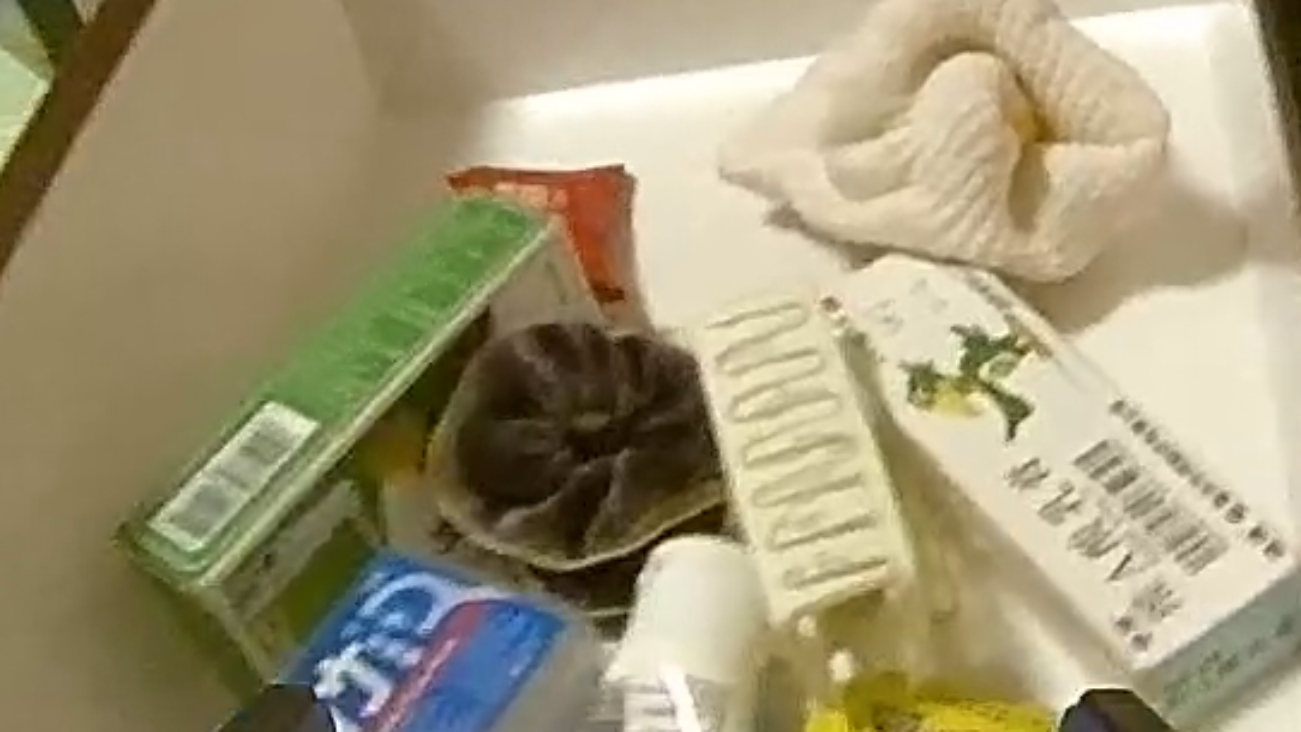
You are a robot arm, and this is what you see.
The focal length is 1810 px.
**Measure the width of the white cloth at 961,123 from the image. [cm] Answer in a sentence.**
For the white cloth at 961,123, the width is 7.3 centimetres.

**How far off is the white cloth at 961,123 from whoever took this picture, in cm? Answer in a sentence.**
The white cloth at 961,123 has a depth from the camera of 38.3 centimetres.

